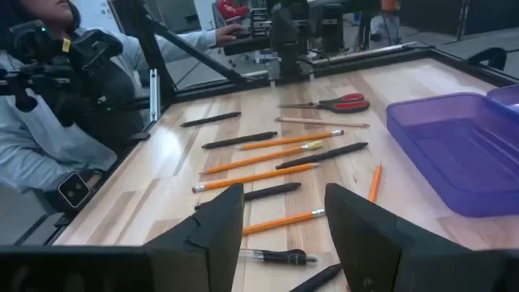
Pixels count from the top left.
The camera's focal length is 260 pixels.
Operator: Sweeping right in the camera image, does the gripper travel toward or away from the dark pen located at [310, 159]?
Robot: toward
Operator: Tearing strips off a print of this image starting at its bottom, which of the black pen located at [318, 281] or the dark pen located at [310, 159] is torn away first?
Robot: the black pen
